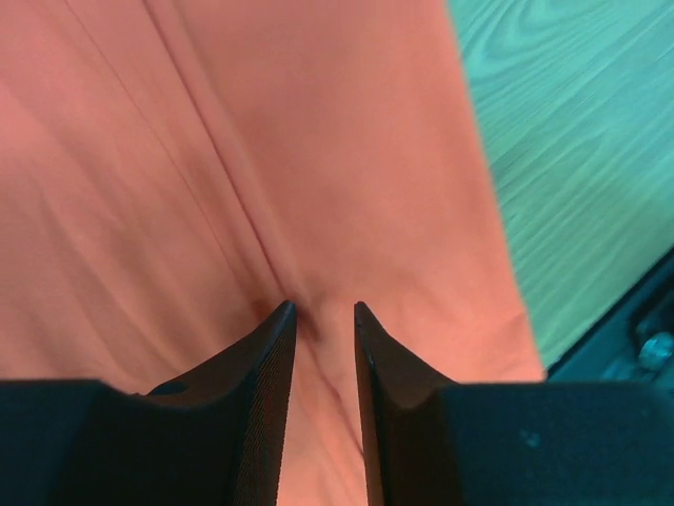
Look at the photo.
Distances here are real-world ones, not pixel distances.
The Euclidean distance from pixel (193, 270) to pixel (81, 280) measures 3.5 cm.
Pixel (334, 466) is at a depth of 20.3 cm.
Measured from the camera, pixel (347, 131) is 15.5 cm away.
